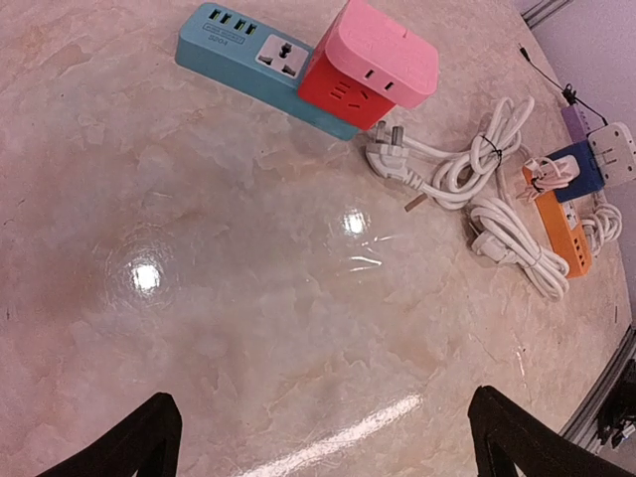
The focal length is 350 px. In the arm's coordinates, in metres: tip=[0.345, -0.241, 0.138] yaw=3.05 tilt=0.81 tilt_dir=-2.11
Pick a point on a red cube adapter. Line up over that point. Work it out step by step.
Red cube adapter: at (372, 65)
Where the gripper would land: (239, 368)
Error right in the picture ≈ 0.039 m
Error up in the picture ≈ 0.152 m
Picture right, in the arm's axes = (cos(yaw), sin(yaw)) = (cos(3.05), sin(3.05)) = (-0.996, 0.091)
Picture up, in the arm's axes = (-sin(yaw), cos(yaw)) = (-0.091, -0.996)
Move = error right × picture right + error up × picture up = 0.039 × (-0.996, 0.091) + 0.152 × (-0.091, -0.996) = (-0.053, -0.148) m
Target = tip + move = (0.345, -0.241) + (-0.053, -0.148) = (0.292, -0.389) m
Distance to move = √((-0.053)² + (-0.148)²) = 0.157 m
Lined up already (within 0.02 m)? 0.157 ≥ 0.02, so no
